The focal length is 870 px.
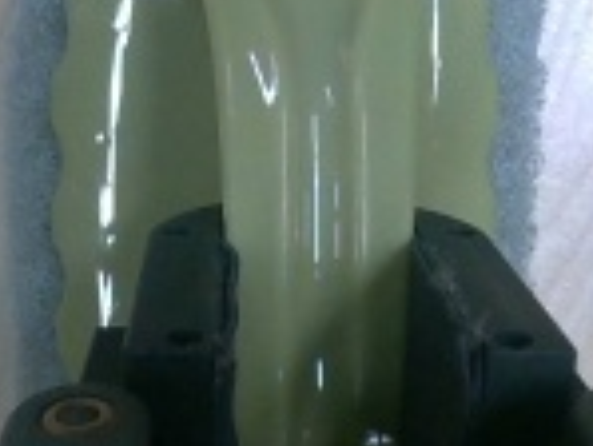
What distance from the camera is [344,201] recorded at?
0.096 metres

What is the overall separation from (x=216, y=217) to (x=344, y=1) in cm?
2.8

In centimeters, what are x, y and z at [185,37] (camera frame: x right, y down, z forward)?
(-1.4, -2.4, 11.1)

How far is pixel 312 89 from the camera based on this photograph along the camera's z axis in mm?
96

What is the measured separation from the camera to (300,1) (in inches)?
3.84

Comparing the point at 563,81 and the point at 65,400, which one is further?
the point at 563,81

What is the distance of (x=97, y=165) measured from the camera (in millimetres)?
119

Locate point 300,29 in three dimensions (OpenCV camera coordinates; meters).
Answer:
(0.000, -0.021, 0.097)

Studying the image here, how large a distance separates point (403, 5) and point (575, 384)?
1.86 inches

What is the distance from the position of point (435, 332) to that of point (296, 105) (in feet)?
0.095

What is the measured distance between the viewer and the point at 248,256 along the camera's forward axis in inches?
3.73

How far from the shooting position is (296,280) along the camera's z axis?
0.095m

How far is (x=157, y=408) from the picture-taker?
7.6cm

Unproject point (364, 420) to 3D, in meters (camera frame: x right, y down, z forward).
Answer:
(0.007, 0.022, 0.097)

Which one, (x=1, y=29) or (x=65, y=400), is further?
(x=1, y=29)

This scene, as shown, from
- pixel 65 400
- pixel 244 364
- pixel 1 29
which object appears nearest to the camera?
pixel 65 400

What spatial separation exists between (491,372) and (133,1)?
67mm

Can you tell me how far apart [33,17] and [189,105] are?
0.040 meters

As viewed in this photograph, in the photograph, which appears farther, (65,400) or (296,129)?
(296,129)

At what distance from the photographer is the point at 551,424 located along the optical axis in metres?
0.078

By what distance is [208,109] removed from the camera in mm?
110

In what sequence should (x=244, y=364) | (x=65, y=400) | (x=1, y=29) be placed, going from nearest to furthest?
1. (x=65, y=400)
2. (x=244, y=364)
3. (x=1, y=29)
